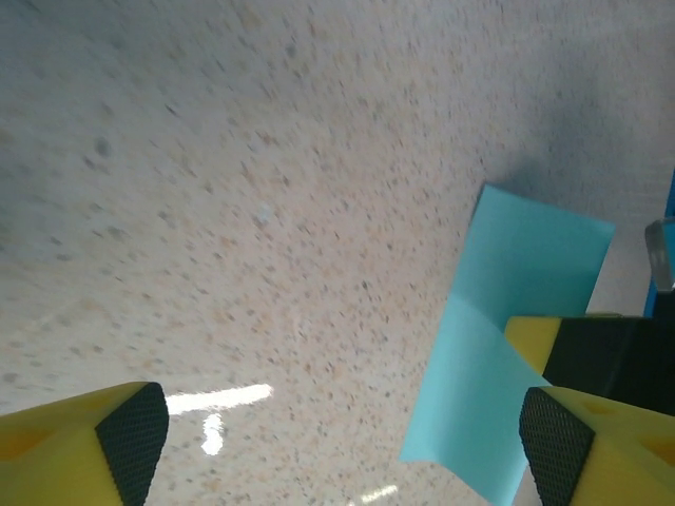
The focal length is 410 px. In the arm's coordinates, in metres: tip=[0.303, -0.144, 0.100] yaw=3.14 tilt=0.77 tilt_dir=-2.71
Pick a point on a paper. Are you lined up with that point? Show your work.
Paper: at (533, 255)
Where the gripper would land if lowered straight down: (191, 309)
Offset right in the picture ≈ 0.212 m
Offset up in the picture ≈ 0.000 m
Picture right, in the arm's axes = (cos(yaw), sin(yaw)) = (cos(3.14), sin(3.14)) = (-1.000, 0.002)
Picture up, in the arm's axes = (-sin(yaw), cos(yaw)) = (-0.002, -1.000)
Move = offset right × picture right + offset up × picture up = 0.212 × (-1.000, 0.002) + 0.000 × (-0.002, -1.000) = (-0.212, 0.000) m
Target = tip + move = (0.303, -0.144) + (-0.212, 0.000) = (0.091, -0.144) m
Distance to move = √((-0.212)² + 0.000²) = 0.212 m
Lined up (within 0.02 m)? 0.212 ≥ 0.02, so no
